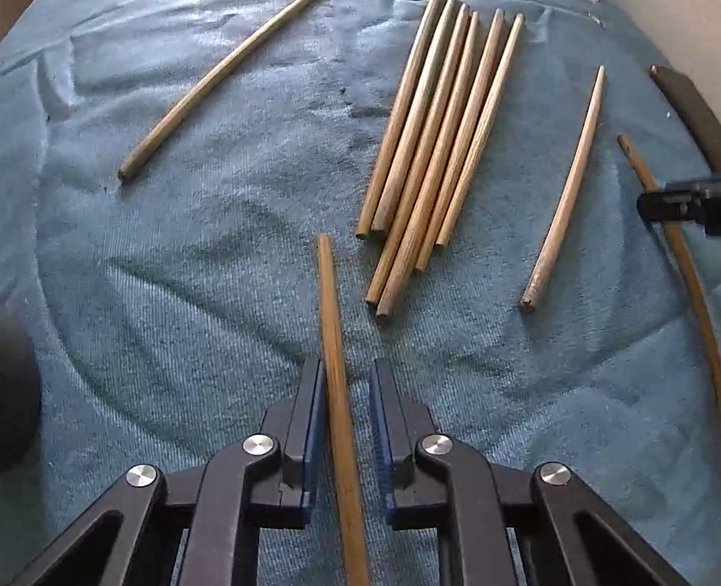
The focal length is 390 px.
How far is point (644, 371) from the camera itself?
0.143 meters

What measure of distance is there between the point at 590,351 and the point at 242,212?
15.7cm

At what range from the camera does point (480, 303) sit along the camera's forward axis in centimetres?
14.4

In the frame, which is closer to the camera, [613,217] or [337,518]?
[337,518]

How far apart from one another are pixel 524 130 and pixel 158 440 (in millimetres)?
222

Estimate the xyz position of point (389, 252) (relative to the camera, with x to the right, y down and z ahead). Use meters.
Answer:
(0.011, -0.015, 0.143)

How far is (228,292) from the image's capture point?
13.4 cm

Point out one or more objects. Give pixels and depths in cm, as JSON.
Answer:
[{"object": "brown chopstick", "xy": [336, 353], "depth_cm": 12.9}, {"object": "blue towel", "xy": [177, 291], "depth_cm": 13.1}]

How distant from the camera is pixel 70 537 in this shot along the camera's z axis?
0.143ft

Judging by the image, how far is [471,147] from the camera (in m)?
0.167

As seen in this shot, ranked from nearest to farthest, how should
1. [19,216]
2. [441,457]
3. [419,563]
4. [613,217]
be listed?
[441,457] < [419,563] < [19,216] < [613,217]

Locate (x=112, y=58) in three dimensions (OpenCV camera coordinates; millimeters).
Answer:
(-156, -146, 171)

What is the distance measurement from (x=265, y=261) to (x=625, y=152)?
226 mm

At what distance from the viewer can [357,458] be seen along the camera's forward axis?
12.0 cm

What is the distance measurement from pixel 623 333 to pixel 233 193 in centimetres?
18.5

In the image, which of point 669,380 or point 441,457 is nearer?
point 441,457

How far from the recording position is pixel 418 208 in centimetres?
15.1

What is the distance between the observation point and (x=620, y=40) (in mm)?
256
